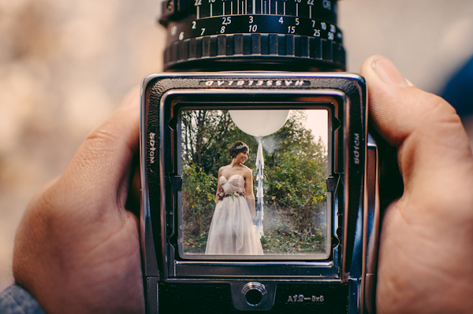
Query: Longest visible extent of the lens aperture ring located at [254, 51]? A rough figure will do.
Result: Around 8 cm
